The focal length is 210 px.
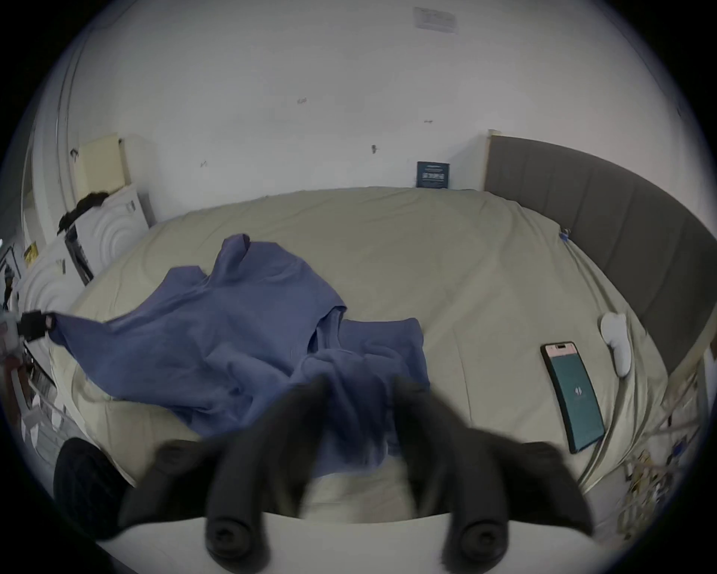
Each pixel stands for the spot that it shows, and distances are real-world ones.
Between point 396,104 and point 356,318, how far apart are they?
3.422 ft

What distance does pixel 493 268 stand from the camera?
1.161 ft

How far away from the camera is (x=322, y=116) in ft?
2.61

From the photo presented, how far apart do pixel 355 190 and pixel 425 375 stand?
2.830 ft

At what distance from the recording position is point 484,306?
0.29 metres

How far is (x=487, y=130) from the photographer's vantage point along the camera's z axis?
2.549 feet

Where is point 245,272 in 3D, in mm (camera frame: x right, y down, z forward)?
(-219, -28, 372)

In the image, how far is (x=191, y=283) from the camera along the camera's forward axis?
0.36 metres

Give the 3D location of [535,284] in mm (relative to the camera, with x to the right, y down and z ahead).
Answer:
(333, -4, 309)

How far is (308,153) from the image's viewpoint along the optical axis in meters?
0.91

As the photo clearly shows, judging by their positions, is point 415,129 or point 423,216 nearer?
point 423,216

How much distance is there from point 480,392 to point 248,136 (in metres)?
1.31

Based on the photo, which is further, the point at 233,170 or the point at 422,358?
the point at 233,170

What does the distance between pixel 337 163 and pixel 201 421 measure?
1.11m

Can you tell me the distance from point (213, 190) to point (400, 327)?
1.33 m

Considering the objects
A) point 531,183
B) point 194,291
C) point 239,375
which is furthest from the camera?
point 531,183

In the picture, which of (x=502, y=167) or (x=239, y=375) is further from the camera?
(x=502, y=167)

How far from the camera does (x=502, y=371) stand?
20.6 cm

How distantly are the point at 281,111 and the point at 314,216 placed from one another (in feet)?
2.36

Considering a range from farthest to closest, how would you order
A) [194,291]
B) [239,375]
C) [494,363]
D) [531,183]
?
[531,183] → [194,291] → [494,363] → [239,375]

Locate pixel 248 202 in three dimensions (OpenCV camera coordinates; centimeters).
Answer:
(-53.0, -40.8, 88.4)

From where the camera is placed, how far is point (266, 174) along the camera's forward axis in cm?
96.6

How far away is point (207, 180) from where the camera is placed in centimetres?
94.9
